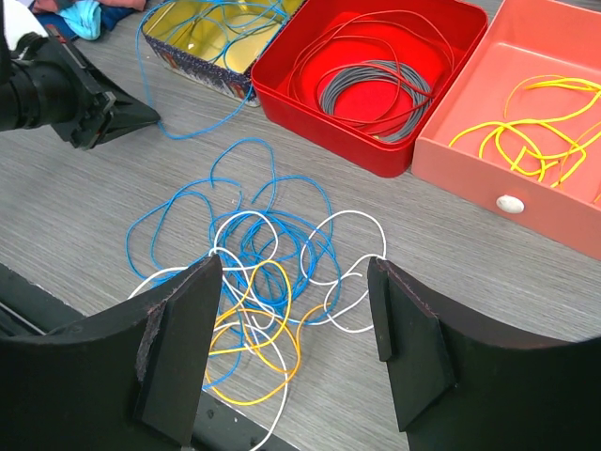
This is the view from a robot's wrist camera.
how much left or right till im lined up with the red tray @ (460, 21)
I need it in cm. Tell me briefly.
Just about 16.6 cm to the right.

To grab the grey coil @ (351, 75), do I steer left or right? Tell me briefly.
The grey coil @ (351, 75)? right.

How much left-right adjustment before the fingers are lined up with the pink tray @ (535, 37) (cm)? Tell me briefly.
Best guess: 24.4 cm to the right.

